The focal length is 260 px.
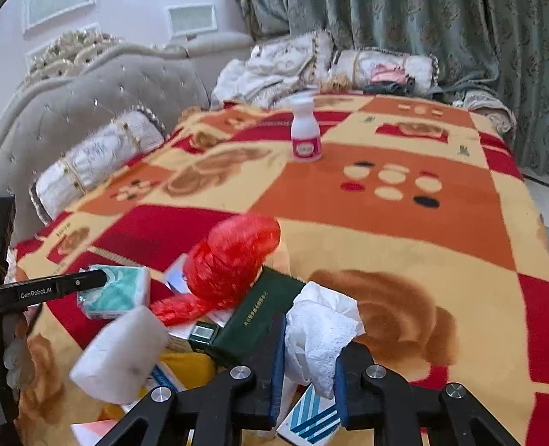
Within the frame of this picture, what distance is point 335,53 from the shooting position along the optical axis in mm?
1468

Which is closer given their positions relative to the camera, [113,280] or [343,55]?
[113,280]

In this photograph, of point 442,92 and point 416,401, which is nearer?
point 416,401

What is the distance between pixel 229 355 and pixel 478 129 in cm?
74.7

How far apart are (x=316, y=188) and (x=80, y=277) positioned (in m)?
0.312

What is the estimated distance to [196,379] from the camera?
153mm

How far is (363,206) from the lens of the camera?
307mm

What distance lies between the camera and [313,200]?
0.336 m

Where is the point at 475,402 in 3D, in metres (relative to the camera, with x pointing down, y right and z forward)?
(0.050, 0.057, 0.044)

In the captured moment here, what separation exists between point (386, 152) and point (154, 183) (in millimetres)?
579

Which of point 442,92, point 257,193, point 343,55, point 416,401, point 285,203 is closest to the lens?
point 416,401

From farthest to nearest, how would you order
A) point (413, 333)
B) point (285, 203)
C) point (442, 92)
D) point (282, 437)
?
point (442, 92) → point (285, 203) → point (413, 333) → point (282, 437)

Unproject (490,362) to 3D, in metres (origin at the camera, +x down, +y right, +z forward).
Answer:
(0.102, 0.164, 0.126)

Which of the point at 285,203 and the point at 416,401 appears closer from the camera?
the point at 416,401

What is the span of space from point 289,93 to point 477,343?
5.261 ft

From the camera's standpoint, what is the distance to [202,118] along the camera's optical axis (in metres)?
0.963

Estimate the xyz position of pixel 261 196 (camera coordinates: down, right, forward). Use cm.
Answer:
(-3.7, -1.9, 36.9)

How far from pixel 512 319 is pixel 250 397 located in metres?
0.233

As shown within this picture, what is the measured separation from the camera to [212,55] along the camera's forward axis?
1529 mm

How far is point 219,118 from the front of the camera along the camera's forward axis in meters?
0.979

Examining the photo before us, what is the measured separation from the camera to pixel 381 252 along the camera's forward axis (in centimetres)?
24.2

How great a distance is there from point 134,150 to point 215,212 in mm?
801

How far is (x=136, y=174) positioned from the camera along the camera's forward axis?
73.6cm
